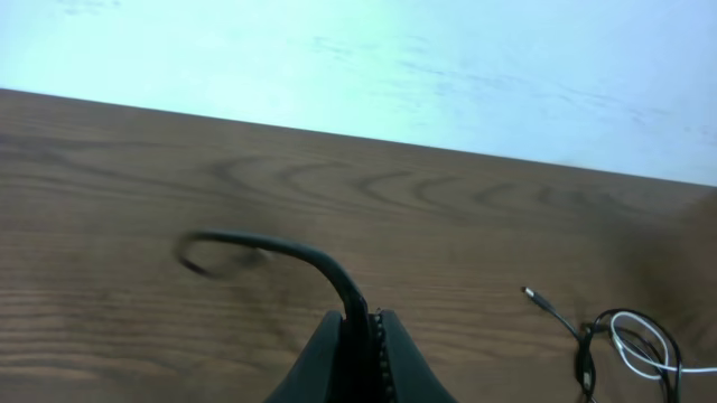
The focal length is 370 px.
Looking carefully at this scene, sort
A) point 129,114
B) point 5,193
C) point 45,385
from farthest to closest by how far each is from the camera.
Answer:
point 129,114
point 5,193
point 45,385

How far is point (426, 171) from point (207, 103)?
0.345m

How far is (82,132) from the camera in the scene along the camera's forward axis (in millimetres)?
455

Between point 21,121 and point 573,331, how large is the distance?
0.752 meters

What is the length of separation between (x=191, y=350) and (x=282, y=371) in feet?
0.294

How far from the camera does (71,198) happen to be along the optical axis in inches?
15.77

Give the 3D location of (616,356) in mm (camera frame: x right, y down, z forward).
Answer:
(341, 207, 481)

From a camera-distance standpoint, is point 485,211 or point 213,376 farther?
point 485,211

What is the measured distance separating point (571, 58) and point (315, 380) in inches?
23.94

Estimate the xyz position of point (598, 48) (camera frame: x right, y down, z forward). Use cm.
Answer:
(34.1, -22.0, 51.6)

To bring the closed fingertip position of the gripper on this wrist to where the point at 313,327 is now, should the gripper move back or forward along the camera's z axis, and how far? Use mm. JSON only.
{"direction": "forward", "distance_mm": 297}

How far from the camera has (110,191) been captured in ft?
1.372

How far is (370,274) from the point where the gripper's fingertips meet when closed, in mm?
361

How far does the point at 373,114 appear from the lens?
1.848ft

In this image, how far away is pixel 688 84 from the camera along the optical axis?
0.590m

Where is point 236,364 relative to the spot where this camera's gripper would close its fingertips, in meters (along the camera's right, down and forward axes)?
(-0.119, 0.123, 0.255)

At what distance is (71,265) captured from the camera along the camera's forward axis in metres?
0.360

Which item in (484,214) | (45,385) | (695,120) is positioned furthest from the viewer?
(695,120)

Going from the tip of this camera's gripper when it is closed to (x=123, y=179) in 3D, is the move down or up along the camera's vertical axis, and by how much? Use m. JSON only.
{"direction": "up", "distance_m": 0.060}

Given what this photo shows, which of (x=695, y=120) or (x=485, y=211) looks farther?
(x=695, y=120)

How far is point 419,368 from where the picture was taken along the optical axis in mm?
65

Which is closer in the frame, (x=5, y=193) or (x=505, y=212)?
(x=5, y=193)

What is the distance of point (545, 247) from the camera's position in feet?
1.860

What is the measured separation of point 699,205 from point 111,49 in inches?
43.63

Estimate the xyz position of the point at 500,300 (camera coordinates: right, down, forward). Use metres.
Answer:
(0.185, 0.131, 0.483)

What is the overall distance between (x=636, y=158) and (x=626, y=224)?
0.162m

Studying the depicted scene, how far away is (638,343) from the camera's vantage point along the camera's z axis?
50.5 centimetres
